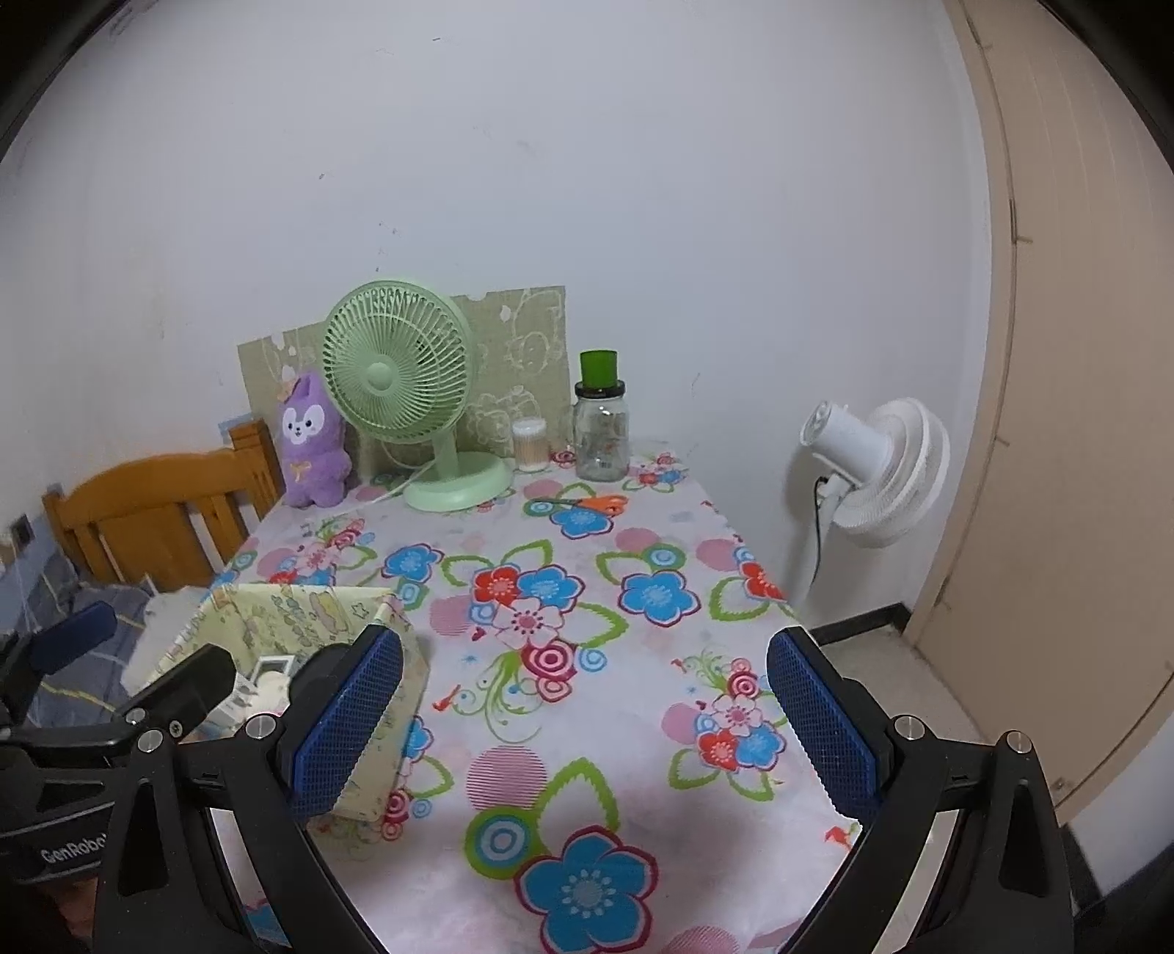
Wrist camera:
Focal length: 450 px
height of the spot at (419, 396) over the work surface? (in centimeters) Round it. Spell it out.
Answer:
Eighteen centimetres.
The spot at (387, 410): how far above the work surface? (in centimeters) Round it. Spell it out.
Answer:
Seventeen centimetres.
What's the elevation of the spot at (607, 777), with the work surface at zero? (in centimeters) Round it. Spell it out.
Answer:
Zero centimetres.
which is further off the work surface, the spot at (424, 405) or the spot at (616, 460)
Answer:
The spot at (424, 405).
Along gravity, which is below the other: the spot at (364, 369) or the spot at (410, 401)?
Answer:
The spot at (410, 401).
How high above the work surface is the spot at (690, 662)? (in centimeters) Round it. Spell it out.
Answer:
Zero centimetres.
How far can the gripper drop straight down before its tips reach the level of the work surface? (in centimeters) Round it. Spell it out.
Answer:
Twenty-one centimetres.
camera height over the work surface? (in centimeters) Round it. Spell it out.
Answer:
Thirty centimetres.
